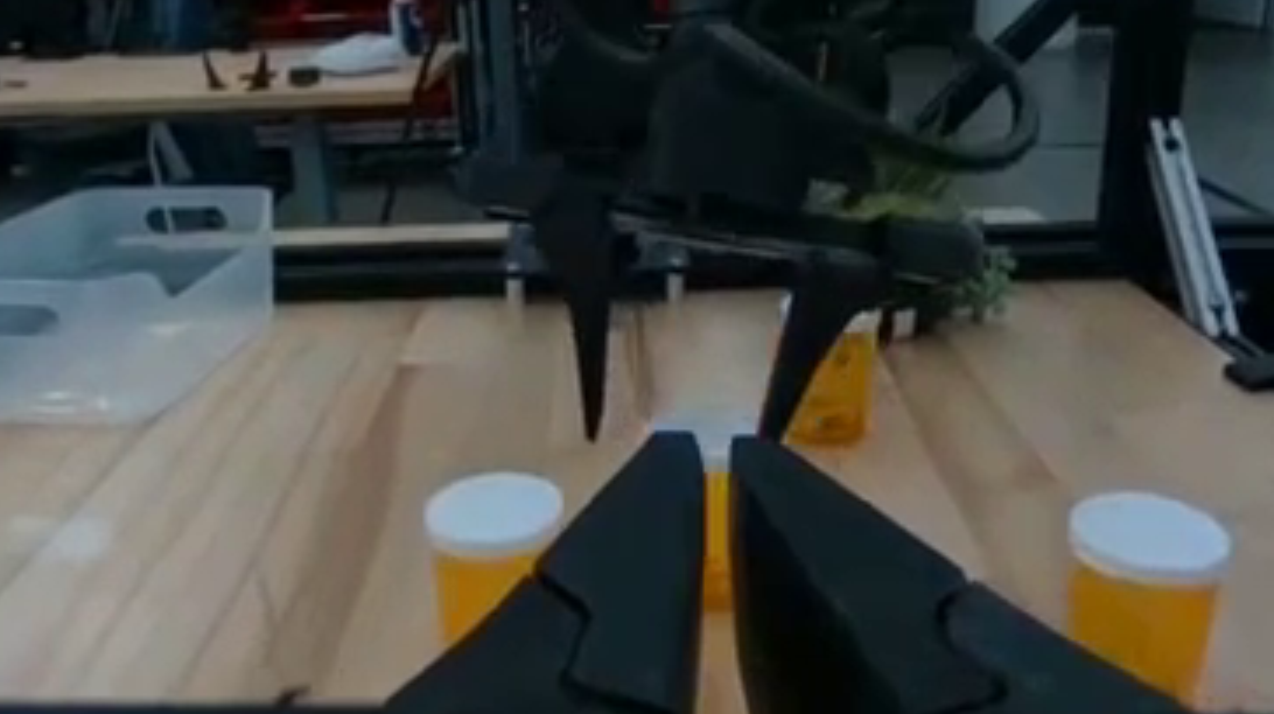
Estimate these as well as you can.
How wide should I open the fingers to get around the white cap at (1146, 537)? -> 4.6 cm
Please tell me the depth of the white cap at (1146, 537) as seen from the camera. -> 34.2 cm
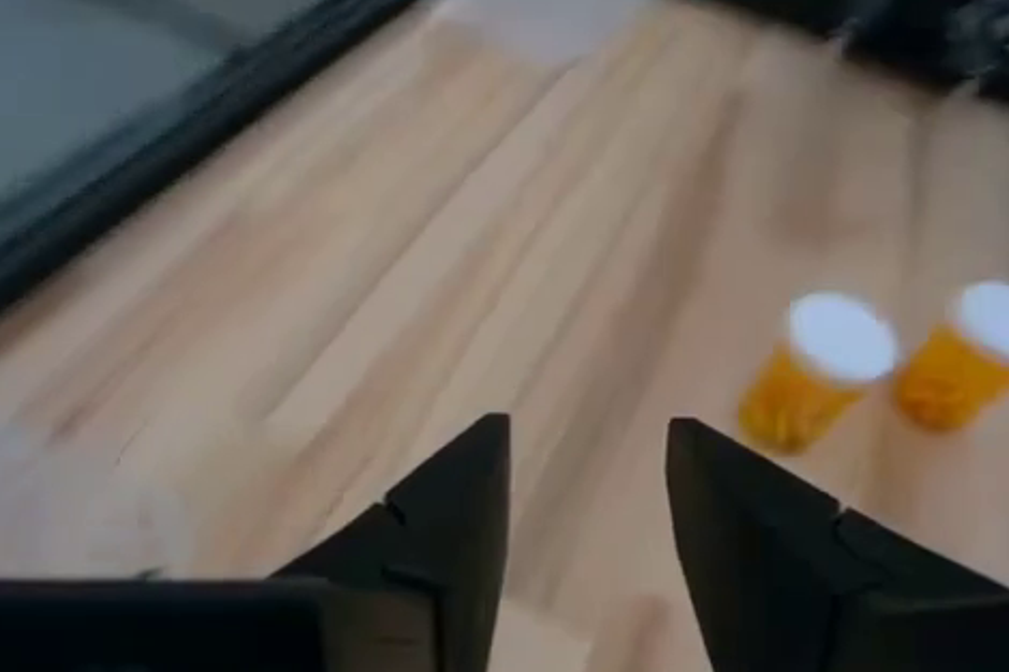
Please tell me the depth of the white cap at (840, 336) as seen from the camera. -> 28.3 cm
